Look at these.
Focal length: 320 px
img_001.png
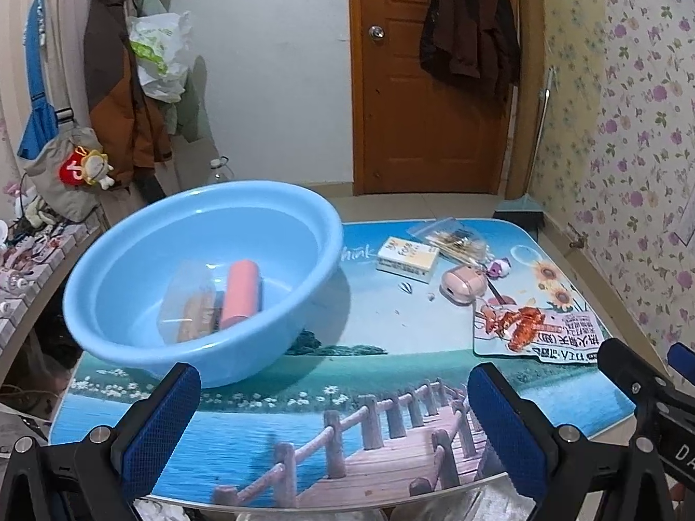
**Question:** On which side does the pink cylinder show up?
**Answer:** left

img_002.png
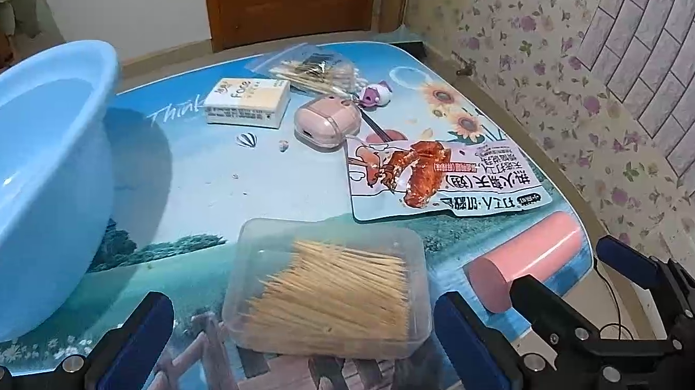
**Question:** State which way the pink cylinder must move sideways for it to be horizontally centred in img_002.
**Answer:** left

